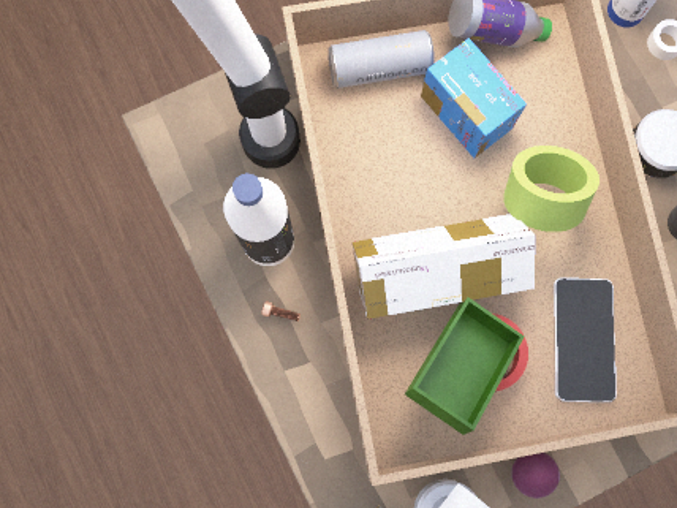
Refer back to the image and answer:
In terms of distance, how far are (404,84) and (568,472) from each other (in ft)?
1.828

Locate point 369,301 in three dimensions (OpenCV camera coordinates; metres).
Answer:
(0.037, 0.058, 0.753)

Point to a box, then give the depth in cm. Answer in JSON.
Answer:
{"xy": [472, 98], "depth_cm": 81.9}

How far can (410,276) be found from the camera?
74.5 centimetres

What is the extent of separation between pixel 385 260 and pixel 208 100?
35.3 centimetres

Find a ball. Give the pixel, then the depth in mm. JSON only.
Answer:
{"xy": [535, 475], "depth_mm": 717}

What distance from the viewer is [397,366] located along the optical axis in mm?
803

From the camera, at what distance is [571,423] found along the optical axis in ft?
2.569

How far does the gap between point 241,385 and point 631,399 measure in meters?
0.993

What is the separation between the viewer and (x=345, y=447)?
30.71 inches

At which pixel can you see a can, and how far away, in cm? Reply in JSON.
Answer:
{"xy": [666, 143], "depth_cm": 84.5}

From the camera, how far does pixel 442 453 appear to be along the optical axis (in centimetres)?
77.4

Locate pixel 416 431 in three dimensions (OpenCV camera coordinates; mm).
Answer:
(99, 224, 782)

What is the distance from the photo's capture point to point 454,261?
744 mm

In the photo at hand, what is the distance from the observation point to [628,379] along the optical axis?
2.615 ft

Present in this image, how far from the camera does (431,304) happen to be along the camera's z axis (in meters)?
0.763
